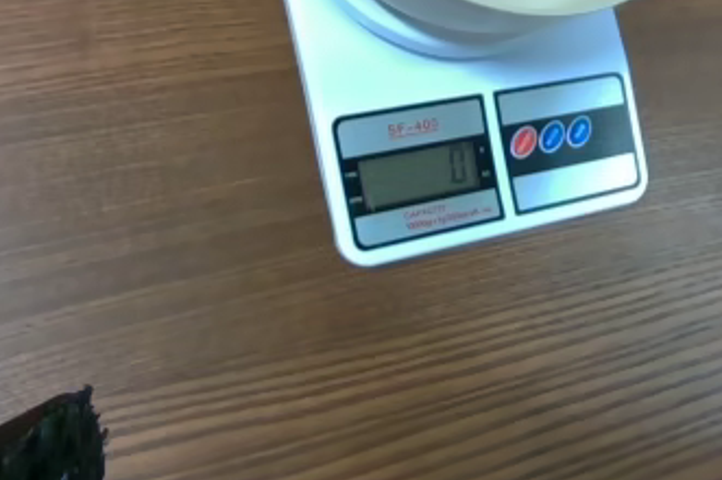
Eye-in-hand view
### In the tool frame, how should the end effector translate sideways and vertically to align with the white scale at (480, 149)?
Right by 0.6 inches / down by 1.9 inches.

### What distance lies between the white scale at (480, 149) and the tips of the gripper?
8.6 inches.

